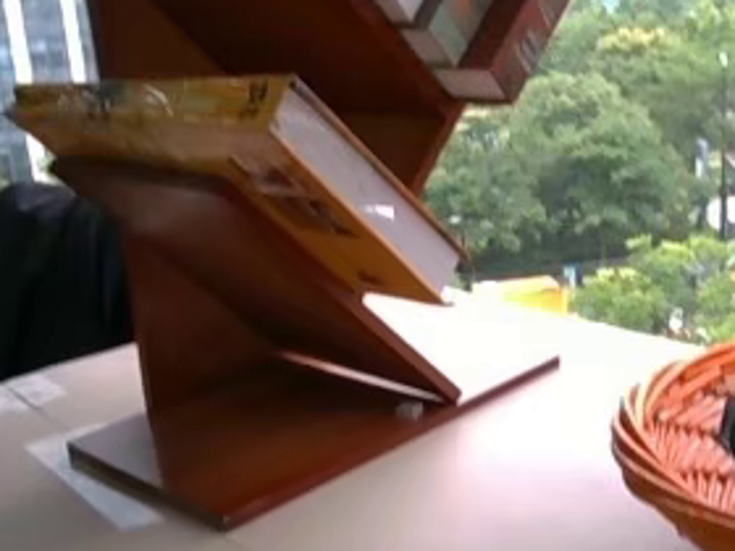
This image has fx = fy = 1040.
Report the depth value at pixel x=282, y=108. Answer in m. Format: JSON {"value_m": 0.450}
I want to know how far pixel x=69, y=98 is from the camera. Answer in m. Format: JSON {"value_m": 0.543}
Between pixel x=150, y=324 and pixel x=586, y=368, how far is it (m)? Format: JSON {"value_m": 0.304}
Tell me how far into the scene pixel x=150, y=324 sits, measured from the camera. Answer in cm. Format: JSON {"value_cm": 67.5}
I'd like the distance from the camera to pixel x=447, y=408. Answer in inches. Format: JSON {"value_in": 26.1}
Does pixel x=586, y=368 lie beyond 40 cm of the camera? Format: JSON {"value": true}
